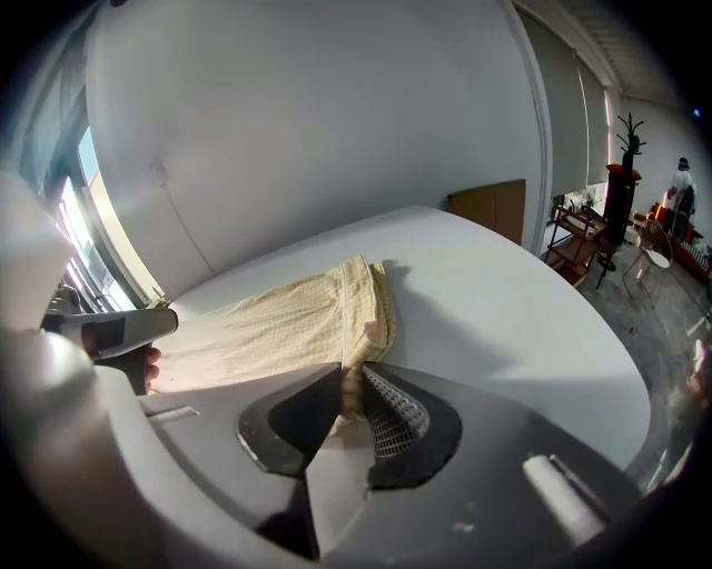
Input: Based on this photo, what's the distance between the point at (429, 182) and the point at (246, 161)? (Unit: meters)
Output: 0.681 m
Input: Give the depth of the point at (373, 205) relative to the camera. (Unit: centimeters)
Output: 59.4 cm
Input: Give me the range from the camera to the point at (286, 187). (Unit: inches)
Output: 20.1 in
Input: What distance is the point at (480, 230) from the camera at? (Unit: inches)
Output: 9.9 in
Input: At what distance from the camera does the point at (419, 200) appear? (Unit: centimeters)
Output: 60.9 cm
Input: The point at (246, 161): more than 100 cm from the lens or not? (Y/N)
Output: N
